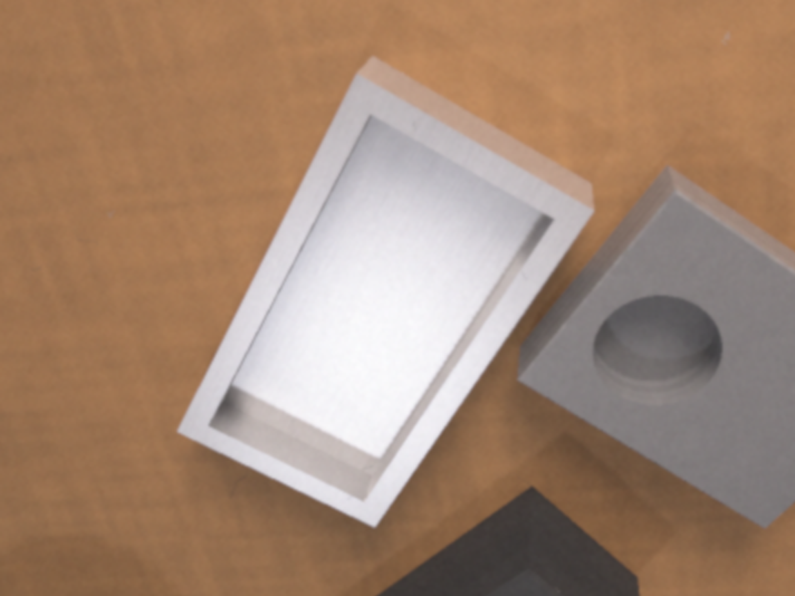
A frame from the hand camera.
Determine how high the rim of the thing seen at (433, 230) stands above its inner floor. 0.008 m.
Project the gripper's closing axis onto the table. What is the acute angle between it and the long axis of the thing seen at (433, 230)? 60 degrees.
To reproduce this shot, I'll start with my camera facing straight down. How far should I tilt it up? 30 degrees.
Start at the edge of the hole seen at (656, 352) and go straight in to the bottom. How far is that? 0.008 m.
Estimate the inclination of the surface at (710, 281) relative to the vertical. 90 degrees.
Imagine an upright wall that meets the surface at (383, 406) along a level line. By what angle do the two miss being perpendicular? 0 degrees.
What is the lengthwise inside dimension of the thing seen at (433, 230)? 0.074 m.
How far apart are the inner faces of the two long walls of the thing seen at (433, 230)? 0.035 m.
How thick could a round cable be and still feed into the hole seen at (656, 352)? 0.023 m.
